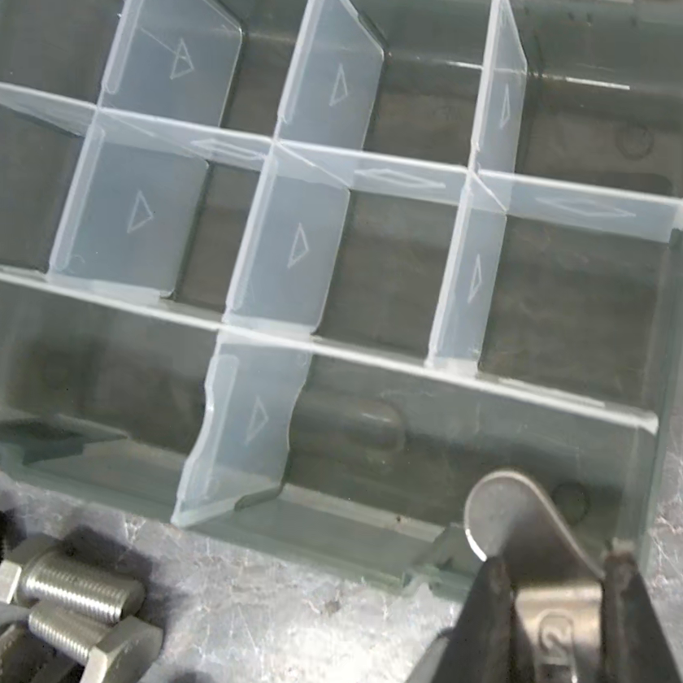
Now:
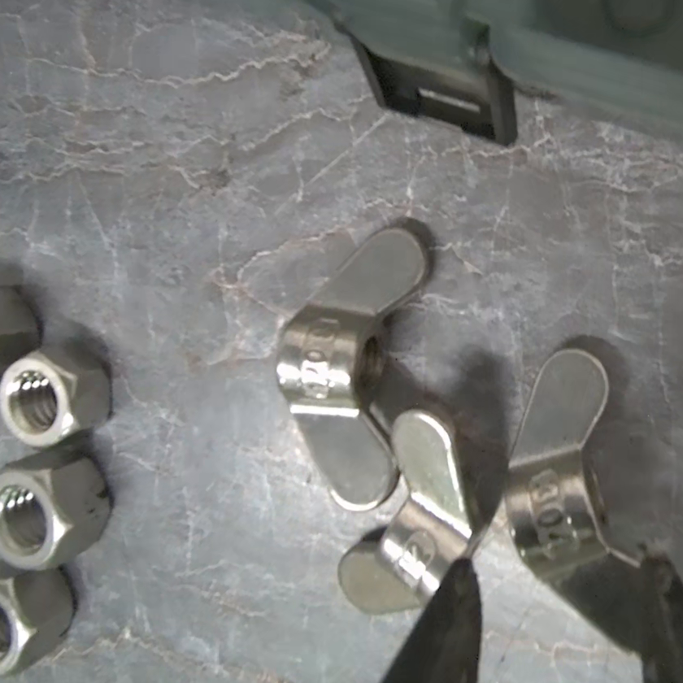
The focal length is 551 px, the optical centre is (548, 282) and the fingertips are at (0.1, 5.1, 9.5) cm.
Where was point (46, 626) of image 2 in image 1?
out of view
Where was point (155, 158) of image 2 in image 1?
[292, 595]
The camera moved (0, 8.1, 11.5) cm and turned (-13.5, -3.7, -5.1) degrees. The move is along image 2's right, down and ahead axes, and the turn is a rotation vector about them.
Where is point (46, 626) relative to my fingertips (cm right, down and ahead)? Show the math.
Same point in image 1: out of view, so can't triangulate
Depth ≈ 14.0 cm
Right of the camera ≈ -12.8 cm
Down from the camera ≈ 8.2 cm
Offset = (right, down, depth) − fingertips = (-12.8, 8.2, 14.0) − (0.1, 5.1, 9.5) = (-12.9, 3.1, 4.5) cm
Between the fingers? no
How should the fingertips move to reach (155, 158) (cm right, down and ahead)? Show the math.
Same point in image 1: (292, 595)
Lens distortion: small, but non-square pixels can throw off triangulation
Depth ≈ 13.5 cm
Right of the camera ≈ -9.7 cm
Down from the camera ≈ -2.8 cm
Offset = (right, down, depth) − fingertips = (-9.7, -2.8, 13.5) − (0.1, 5.1, 9.5) = (-9.8, -7.9, 4.0) cm
Between the fingers? no
